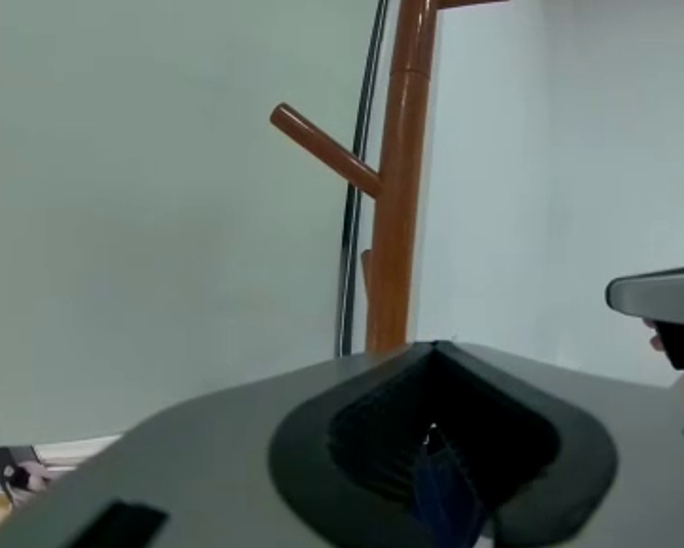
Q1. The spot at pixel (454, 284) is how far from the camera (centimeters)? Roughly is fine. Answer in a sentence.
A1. The spot at pixel (454, 284) has a depth from the camera of 72 cm.

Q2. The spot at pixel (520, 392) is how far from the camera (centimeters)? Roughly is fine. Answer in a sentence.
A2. The spot at pixel (520, 392) has a depth from the camera of 7 cm.

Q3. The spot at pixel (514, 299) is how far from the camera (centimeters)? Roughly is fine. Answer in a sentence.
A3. The spot at pixel (514, 299) has a depth from the camera of 100 cm.

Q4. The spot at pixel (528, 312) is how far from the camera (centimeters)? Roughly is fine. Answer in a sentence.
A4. The spot at pixel (528, 312) has a depth from the camera of 112 cm.

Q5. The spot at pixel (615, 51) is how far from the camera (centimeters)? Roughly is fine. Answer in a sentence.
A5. The spot at pixel (615, 51) has a depth from the camera of 64 cm.

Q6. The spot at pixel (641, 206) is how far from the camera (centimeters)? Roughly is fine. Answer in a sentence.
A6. The spot at pixel (641, 206) has a depth from the camera of 75 cm.

